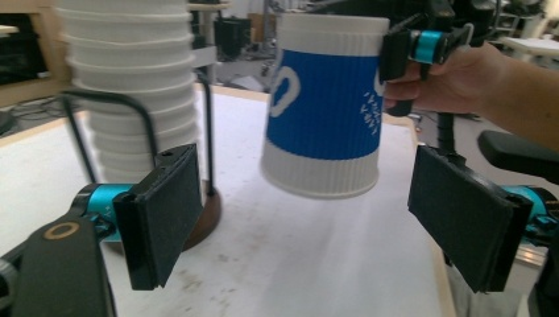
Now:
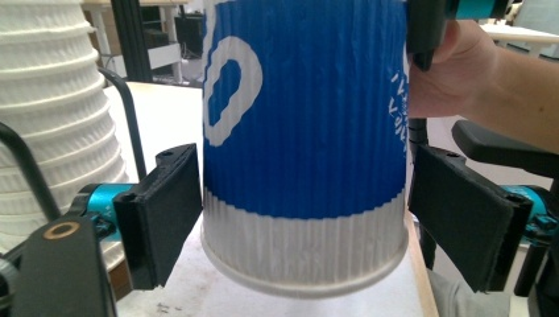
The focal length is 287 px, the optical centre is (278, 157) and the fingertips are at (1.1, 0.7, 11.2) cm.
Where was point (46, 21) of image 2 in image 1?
[174, 34]
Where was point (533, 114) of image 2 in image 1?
[540, 119]
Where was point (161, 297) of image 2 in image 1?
[222, 250]
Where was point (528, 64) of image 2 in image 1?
[540, 76]
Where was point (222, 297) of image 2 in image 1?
[269, 255]
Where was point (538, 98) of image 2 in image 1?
[545, 105]
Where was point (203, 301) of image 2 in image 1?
[255, 256]
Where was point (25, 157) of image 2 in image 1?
[149, 128]
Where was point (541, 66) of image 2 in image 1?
[554, 78]
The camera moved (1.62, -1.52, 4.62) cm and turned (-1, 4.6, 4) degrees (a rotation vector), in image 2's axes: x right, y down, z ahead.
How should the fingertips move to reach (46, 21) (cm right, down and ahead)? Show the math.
Match in image 1: (174, 34)
Lens distortion: small
With the camera's turn undone = (174, 34) rotated by (1, -4.6, -4) degrees = (137, 32)
Parallax in x = 137 - 46 = 91 px
Pixels from centre = 137 - 278 = -141 px
Depth = (focal length × move right - pixels from centre × move ahead) / parallax = (287 × 1.62 - (-141) × 4.62) / 91 = (464.94 - (-651.42)) / 91 = 1116.36 / 91 = 12.3 cm
Right of the camera ≈ -10.1 cm
Down from the camera ≈ -5.9 cm
From the fingertips = (right, down, depth) - fingertips = (-10.1, -5.9, 12.3) - (1.1, 0.7, 11.2) = (-11.2, -6.6, 1.1) cm
Is that point where the fingertips would close? no
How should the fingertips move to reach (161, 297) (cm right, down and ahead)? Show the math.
Match in image 1: (222, 250)
Lens distortion: small
With the camera's turn undone = (222, 250) rotated by (1, -4.6, -4) degrees = (205, 251)
Parallax in y = 251 - 297 = -46 px
Pixels from centre = 251 - 157 = 94 px
Depth = (focal length × move down - pixels from centre × move ahead) / parallax = (287 × (-1.52) - 94 × 4.62) / (-46) = (-436.24 - 434.28) / (-46) = -870.52 / (-46) = 18.9 cm
Right of the camera ≈ -7.8 cm
Down from the camera ≈ 9.4 cm
From the fingertips = (right, down, depth) - fingertips = (-7.8, 9.4, 18.9) - (1.1, 0.7, 11.2) = (-8.9, 8.7, 7.7) cm
Is that point where the fingertips would close? no
